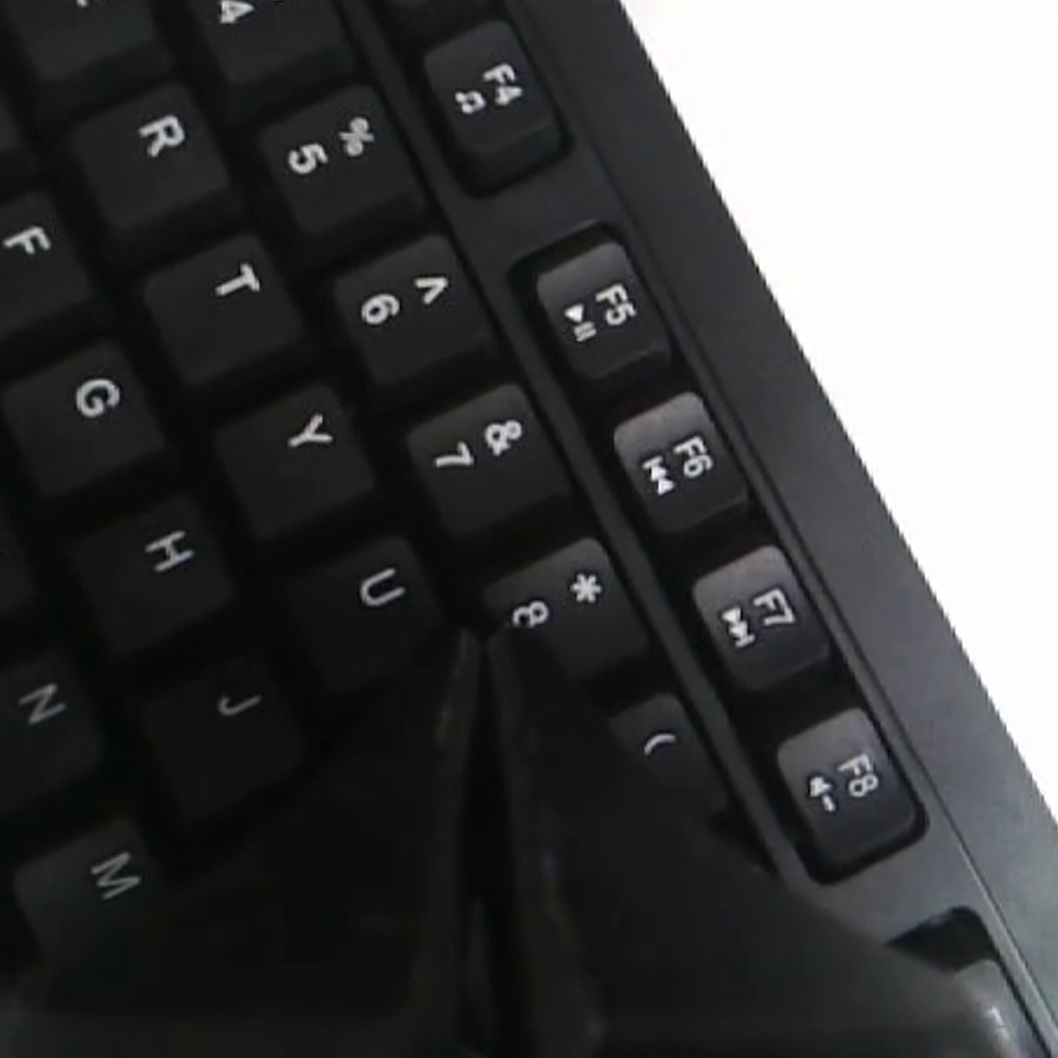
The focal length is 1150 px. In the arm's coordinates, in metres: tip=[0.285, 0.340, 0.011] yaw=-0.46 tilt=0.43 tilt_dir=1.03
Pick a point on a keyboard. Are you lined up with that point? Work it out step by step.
Keyboard: pixel (85, 405)
Spot straight below the gripper: (478, 762)
Error right in the image ≈ -0.045 m
Error up in the image ≈ 0.038 m
Image right, in the arm's axes = (cos(yaw), sin(yaw)) = (cos(-0.46), sin(-0.46)) = (0.896, -0.444)
Image up, in the arm's axes = (-sin(yaw), cos(yaw)) = (0.444, 0.896)
Move = error right · image right + error up · image up = -0.045 · (0.896, -0.444) + 0.038 · (0.444, 0.896) = (-0.023, 0.054) m
Target = tip + move = (0.285, 0.340) + (-0.023, 0.054) = (0.262, 0.394) m
Distance to move = √((-0.023)² + 0.054²) = 0.059 m
Lined up (within 0.02 m)? 0.059 ≥ 0.02, so no
